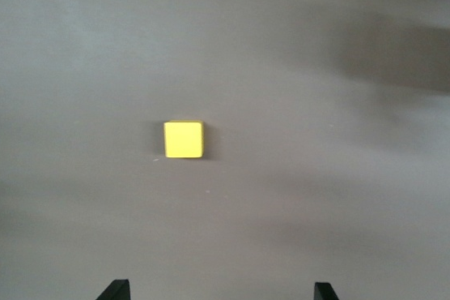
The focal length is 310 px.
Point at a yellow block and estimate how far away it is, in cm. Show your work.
Pixel: (183, 134)
Edge pixels: (164, 139), (202, 139)
Span in pixels = 202 - 164 = 38 px
Physical span ~ 5.3 cm
Depth = focal length * physical span / span in pixels = 310 * 5.3 / 38 = 43.2 cm
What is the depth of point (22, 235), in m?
0.509
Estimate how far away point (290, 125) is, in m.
0.494
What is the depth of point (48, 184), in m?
0.492
